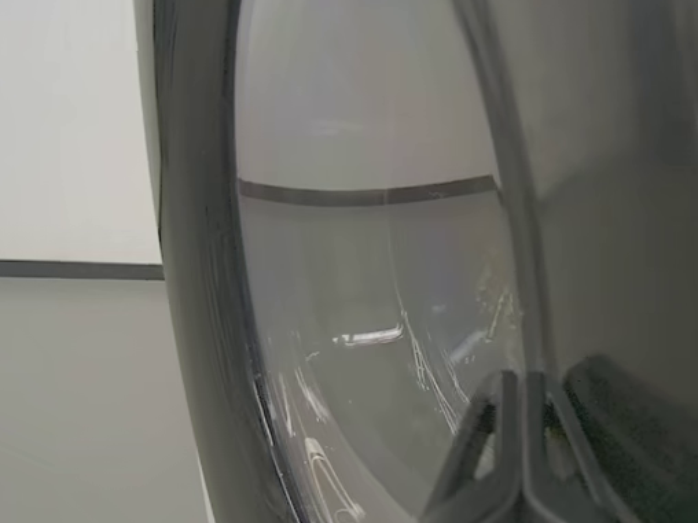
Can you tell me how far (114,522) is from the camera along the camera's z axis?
83.8 cm

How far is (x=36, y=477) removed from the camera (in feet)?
3.084

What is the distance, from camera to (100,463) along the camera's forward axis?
0.954 meters

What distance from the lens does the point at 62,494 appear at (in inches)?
35.61

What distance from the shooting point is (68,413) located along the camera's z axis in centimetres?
105.7

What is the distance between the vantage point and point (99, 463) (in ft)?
3.130
